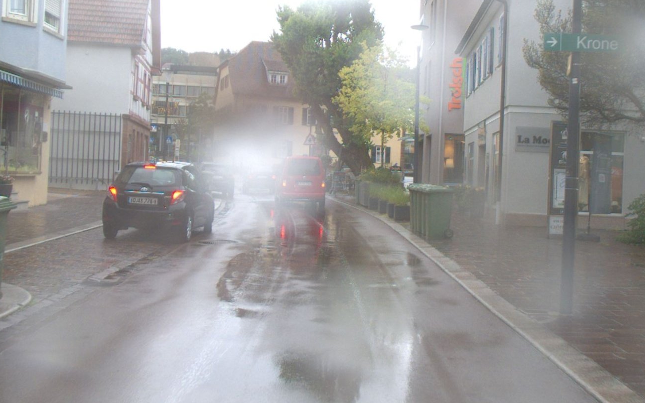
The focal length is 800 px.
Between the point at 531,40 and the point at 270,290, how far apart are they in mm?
13790

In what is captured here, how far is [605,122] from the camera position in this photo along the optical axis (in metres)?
18.0

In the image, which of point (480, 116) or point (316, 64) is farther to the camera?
point (316, 64)

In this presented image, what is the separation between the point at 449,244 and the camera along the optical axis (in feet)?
57.4

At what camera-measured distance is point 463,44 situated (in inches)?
1216

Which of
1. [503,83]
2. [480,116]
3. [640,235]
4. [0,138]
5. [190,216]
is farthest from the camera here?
[480,116]

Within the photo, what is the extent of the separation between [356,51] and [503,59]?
14831 millimetres

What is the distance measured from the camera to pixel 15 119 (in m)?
22.7

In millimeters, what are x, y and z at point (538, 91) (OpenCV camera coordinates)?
(5742, -2793, 21065)

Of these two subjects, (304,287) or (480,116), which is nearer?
(304,287)

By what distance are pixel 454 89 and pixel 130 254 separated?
27.2 metres

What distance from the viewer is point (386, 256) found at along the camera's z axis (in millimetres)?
13943

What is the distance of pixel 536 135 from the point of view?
21.2 meters

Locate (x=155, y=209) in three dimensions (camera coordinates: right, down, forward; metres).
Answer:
(-3.19, 0.15, 15.43)

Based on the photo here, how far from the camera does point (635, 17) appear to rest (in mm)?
17292

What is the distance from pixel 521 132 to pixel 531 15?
2986mm

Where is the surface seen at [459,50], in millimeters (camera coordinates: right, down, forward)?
(5581, -5857, 32284)

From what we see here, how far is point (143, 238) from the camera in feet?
51.1

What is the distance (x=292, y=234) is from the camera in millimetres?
29676

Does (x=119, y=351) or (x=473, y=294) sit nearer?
(x=119, y=351)

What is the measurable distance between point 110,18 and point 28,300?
2747cm

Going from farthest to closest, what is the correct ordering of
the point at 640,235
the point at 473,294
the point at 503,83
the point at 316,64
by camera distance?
1. the point at 316,64
2. the point at 503,83
3. the point at 640,235
4. the point at 473,294

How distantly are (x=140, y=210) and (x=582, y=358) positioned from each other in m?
10.6
